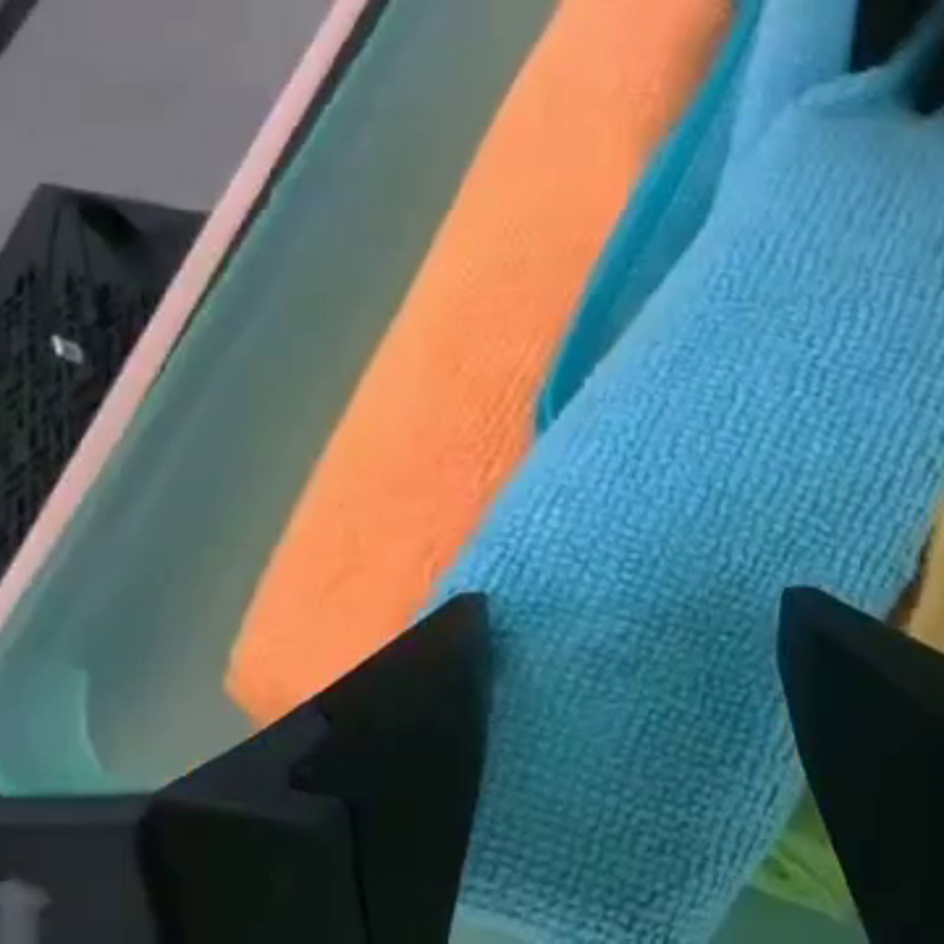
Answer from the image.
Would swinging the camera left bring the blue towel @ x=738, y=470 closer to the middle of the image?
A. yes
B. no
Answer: B
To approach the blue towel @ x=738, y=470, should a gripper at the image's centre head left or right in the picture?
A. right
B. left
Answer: A
